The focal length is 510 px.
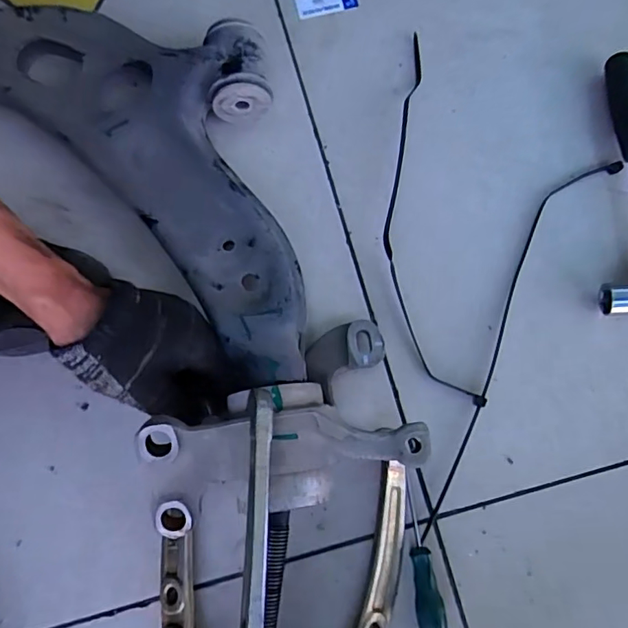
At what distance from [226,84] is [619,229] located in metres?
0.367

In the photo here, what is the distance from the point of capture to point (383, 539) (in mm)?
393

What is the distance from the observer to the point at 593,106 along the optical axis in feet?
1.571

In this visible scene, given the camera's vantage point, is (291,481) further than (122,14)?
No

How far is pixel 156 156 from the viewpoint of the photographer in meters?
0.436

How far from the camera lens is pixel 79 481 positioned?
1.361 ft

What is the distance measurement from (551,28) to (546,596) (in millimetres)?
509

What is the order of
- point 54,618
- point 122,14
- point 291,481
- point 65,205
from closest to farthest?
1. point 291,481
2. point 54,618
3. point 65,205
4. point 122,14

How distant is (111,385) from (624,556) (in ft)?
1.362

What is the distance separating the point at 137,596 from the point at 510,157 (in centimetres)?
49.5

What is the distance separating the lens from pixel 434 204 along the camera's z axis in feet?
1.492

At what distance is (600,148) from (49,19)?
52.8 cm

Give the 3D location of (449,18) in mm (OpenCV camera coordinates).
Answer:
(132, -288, 494)

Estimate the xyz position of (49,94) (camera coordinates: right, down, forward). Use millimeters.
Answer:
(-240, -199, 458)

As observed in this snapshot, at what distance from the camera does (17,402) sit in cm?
42.5

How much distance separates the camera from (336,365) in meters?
0.417

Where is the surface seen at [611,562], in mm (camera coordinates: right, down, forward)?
(235, 197, 401)

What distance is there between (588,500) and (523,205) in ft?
0.841

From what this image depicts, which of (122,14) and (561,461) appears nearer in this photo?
(561,461)

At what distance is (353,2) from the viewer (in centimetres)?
50.8

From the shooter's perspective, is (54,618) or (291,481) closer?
(291,481)

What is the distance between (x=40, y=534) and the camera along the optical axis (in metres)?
0.407

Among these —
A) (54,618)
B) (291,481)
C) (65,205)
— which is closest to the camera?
(291,481)
